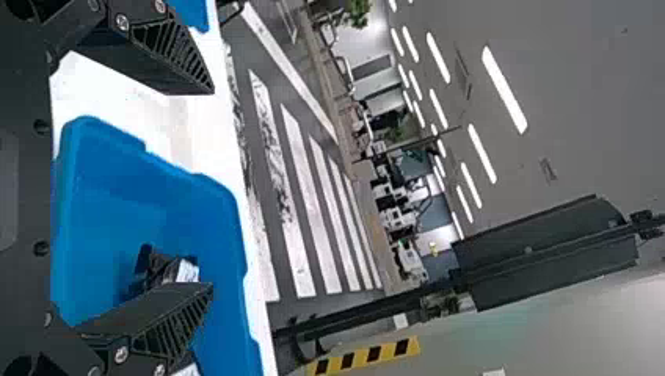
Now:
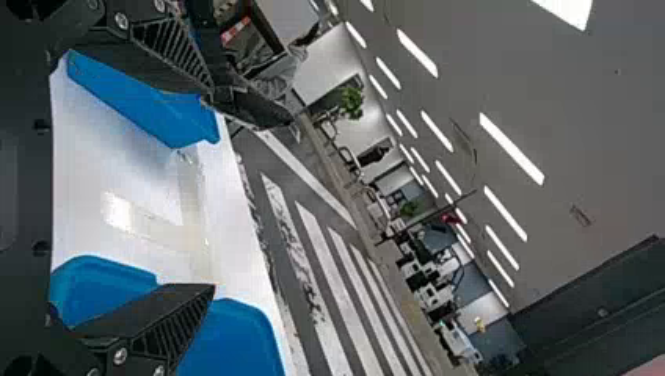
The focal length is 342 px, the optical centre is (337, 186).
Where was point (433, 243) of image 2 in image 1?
[409, 170]
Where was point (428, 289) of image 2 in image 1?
[395, 211]
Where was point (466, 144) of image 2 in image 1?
[464, 78]
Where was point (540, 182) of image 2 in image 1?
[521, 131]
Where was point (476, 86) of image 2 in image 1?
[488, 17]
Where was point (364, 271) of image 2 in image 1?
[337, 184]
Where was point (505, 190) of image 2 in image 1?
[488, 132]
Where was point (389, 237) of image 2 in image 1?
[368, 157]
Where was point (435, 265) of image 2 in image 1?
[405, 191]
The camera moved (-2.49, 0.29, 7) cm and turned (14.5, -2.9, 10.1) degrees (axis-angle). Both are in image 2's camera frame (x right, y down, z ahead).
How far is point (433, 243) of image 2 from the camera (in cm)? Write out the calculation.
Match in image 1: (409, 170)
Lens distortion: small
Without the rotation = (409, 170) rotated by (-14.5, 2.9, -10.1) degrees = (432, 243)
Parallax in x = 432 - 433 = -1 px, too small to triangulate
Depth ~ 859.7 cm
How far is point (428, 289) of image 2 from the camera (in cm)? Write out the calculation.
Match in image 1: (395, 211)
Lens distortion: small
Without the rotation = (395, 211) rotated by (-14.5, 2.9, -10.1) degrees = (428, 289)
Parallax in x = 428 - 428 = 0 px, too small to triangulate
Depth ~ 878.5 cm
